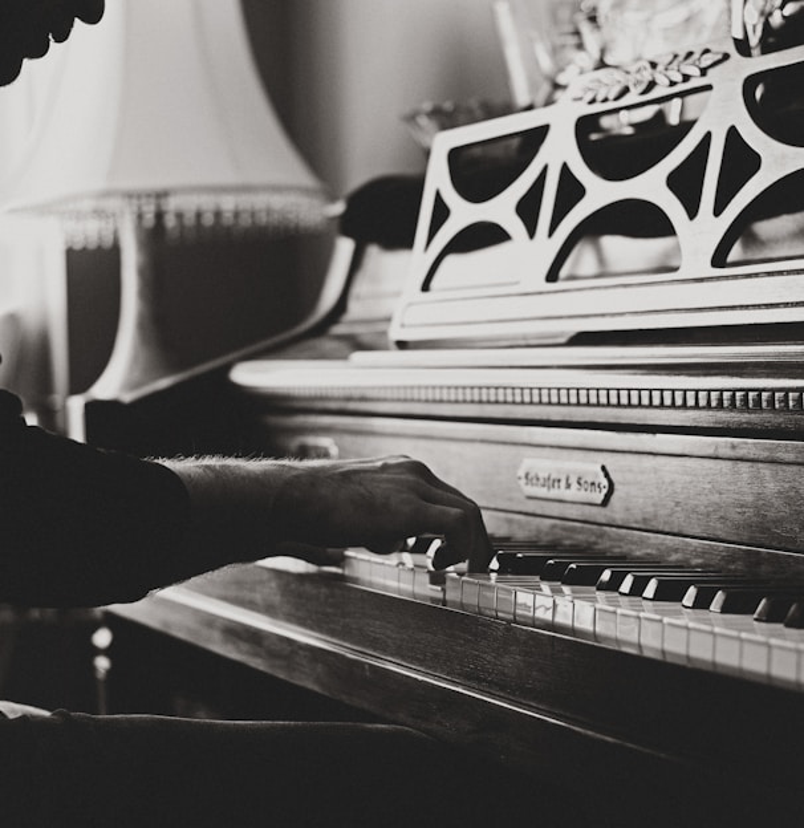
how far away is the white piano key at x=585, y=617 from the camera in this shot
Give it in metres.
About 1.19 m.
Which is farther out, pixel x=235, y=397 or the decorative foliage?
Pixel x=235, y=397.
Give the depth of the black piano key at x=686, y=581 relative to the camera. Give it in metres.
About 1.22 m.
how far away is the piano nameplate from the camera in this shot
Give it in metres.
About 1.45 m.
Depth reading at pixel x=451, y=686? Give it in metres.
About 1.30 m.
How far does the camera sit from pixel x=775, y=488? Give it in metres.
About 1.29 m.
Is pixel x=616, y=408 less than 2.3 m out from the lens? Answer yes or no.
Yes.
